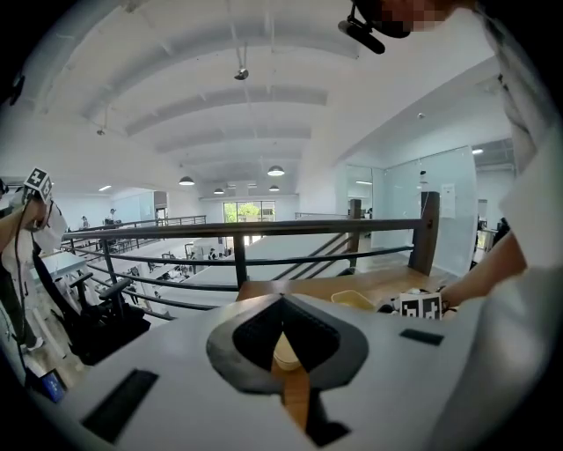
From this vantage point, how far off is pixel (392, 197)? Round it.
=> ~3.2 m
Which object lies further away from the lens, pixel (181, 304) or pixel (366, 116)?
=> Pixel (366, 116)
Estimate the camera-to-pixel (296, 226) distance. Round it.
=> ~0.7 m
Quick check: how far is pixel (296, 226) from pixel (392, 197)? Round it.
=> ~4.2 m
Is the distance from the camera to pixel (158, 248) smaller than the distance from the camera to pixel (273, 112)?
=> No
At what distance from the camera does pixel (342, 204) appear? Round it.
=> ~3.4 m
